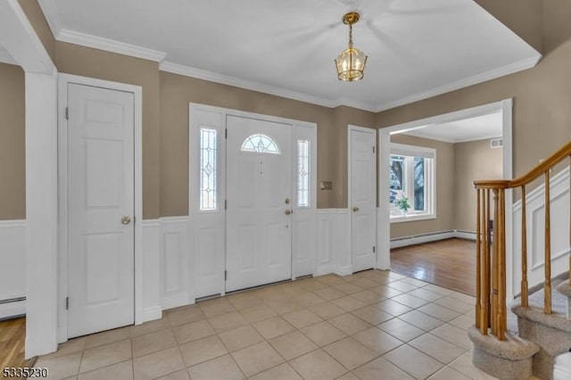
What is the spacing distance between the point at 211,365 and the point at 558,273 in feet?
10.3

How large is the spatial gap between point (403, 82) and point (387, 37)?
3.84 feet

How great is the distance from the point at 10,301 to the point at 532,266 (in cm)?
517

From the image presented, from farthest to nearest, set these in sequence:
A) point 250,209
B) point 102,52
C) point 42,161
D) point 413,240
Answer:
1. point 413,240
2. point 250,209
3. point 102,52
4. point 42,161

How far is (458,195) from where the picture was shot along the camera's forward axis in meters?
7.00

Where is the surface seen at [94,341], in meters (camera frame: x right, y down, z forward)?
(-1.61, 1.27, 2.29)

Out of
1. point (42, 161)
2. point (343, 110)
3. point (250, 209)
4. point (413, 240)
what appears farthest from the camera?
point (413, 240)

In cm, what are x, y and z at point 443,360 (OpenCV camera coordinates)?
(119, 128, 204)

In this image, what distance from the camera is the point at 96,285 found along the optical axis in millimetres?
2410

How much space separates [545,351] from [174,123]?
11.8 feet

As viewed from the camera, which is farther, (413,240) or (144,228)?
(413,240)

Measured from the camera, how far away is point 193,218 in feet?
10.1

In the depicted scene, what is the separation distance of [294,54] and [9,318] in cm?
382

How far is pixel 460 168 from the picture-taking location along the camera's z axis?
6969 mm

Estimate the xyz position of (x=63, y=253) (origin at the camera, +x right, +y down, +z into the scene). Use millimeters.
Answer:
(-1848, 532, 2268)

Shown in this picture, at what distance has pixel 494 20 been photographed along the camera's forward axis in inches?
85.1

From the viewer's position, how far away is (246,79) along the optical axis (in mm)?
3346

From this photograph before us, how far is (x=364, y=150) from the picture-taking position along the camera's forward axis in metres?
4.33

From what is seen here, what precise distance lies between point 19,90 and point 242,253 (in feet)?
9.40

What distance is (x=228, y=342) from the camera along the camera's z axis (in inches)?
89.7

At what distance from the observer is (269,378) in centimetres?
185

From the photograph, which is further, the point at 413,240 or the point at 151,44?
the point at 413,240

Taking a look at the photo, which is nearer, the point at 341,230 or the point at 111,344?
the point at 111,344
